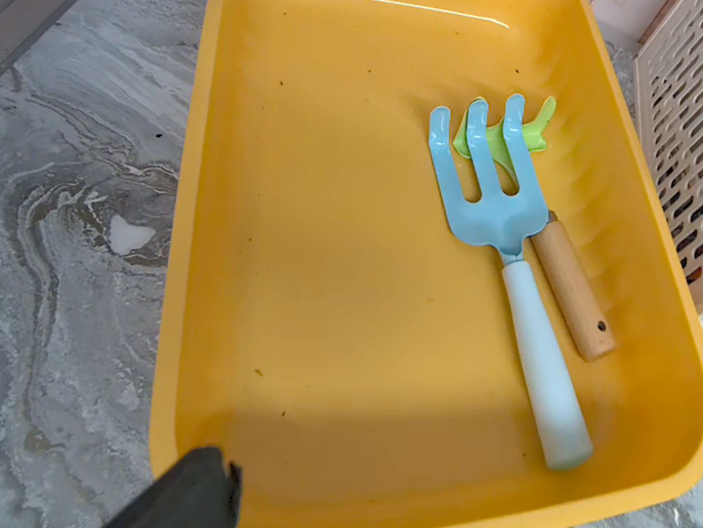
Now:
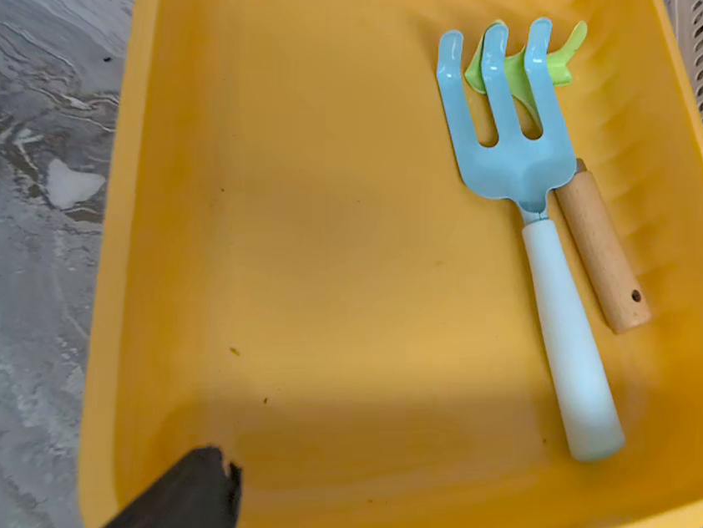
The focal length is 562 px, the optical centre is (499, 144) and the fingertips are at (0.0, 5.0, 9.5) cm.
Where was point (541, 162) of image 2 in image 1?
[518, 214]
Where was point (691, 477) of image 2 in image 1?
[648, 472]
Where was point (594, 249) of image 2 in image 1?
[565, 286]
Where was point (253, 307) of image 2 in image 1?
[274, 336]
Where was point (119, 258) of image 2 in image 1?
[180, 292]
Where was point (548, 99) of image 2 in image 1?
[523, 161]
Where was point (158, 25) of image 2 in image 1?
[209, 108]
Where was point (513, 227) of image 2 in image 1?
[494, 269]
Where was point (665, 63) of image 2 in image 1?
[619, 128]
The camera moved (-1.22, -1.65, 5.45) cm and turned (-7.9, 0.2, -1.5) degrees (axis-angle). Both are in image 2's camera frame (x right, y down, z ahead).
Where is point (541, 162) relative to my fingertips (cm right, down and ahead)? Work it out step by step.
Match in image 1: (518, 214)
Lens distortion: small
Without the rotation = (518, 214) rotated by (7.9, -0.2, 1.5) degrees = (515, 137)
Disparity in x = 515 − 541 = -26 px
Pixels from centre = 515 − 499 = 16 px
Depth = (focal length × move right − pixels from centre × move ahead) / disparity = (562 × (-1.22) − 16 × 5.45) / (-26) = (-685.64 − 87.2) / (-26) = -772.84 / (-26) = 29.7 cm
Right of the camera = (x − centre x) × depth / focal length = (541 − 499) × 29.7 / 562 = 2.2 cm
Down from the camera = (y − centre y) × depth / focal length = (162 − 144) × 29.7 / 562 = 1.0 cm
Offset = (right, down, depth) − fingertips = (2.2, 1.0, 29.7) − (0.0, 5.0, 9.5) = (2.2, -4.0, 20.2) cm
Is that point where the fingertips would close? no
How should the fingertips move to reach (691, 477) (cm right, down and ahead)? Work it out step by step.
Match in image 1: (648, 472)
Lens distortion: small
Without the rotation = (648, 472) rotated by (7.9, -0.2, 1.5) degrees = (629, 378)
Disparity in y = 378 − 477 = -99 px
Pixels from centre = 378 − 144 = 234 px
Depth = (focal length × move down − pixels from centre × move ahead) / disparity = (562 × (-1.65) − 234 × 5.45) / (-99) = (-927.3 − 1275.3) / (-99) = -2202.6 / (-99) = 22.2 cm
Right of the camera ≈ 7.7 cm
Down from the camera ≈ 12.2 cm
Offset = (right, down, depth) − fingertips = (7.7, 12.2, 22.2) − (0.0, 5.0, 9.5) = (7.7, 7.2, 12.7) cm
Is that point where the fingertips would close? no
